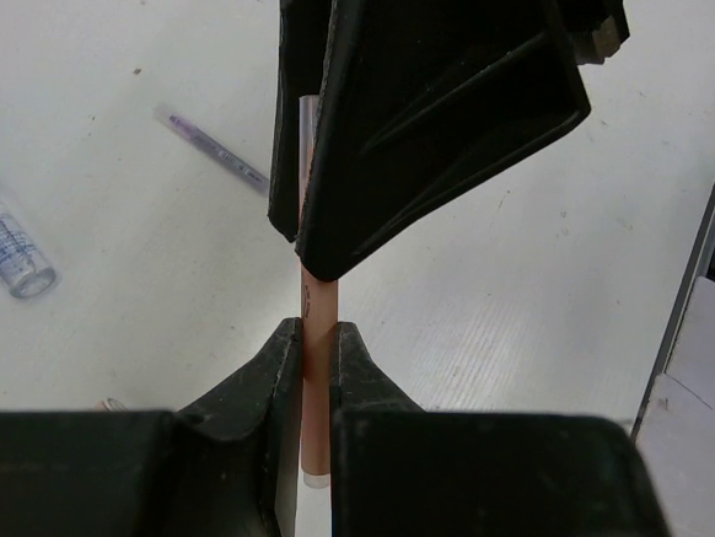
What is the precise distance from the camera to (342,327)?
137 mm

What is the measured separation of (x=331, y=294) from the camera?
141 millimetres

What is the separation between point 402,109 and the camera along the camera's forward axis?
4.53 inches

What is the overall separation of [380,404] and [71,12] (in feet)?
1.610

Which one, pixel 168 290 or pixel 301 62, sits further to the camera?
pixel 168 290

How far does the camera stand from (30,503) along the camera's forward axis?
0.029 meters

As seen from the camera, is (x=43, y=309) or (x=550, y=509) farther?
(x=43, y=309)

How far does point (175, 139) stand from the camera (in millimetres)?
390

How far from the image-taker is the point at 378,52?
107mm

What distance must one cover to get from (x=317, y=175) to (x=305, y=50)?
0.146 ft

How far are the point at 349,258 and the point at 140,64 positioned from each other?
37.6cm

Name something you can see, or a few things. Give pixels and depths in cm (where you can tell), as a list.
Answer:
- thin purple pen (214,151): 38.3 cm
- small blue-capped clear bottle (0,237)
- thin pink pen (320,336): 14.2 cm

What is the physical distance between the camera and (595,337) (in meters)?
0.373

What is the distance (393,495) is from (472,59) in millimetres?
106

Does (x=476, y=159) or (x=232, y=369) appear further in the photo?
(x=232, y=369)

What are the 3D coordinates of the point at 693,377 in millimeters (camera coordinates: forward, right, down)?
(369, 254, 83)

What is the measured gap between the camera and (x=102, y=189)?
14.61 inches

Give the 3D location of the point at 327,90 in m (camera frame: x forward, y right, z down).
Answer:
(0.112, -0.007, -0.041)
